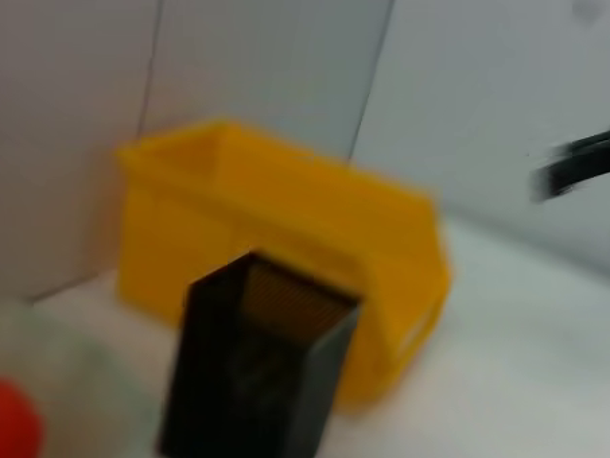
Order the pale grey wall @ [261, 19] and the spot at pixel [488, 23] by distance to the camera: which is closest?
It's the pale grey wall @ [261, 19].
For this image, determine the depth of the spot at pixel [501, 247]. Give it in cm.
Roughly 89.5 cm from the viewpoint.
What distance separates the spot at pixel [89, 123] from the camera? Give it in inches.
The camera is 21.8 in from the spot at pixel [89, 123].
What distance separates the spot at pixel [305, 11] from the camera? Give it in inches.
The spot at pixel [305, 11] sits about 29.8 in away.
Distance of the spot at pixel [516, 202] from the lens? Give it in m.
0.919 m from the camera.
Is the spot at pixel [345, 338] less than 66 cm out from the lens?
yes
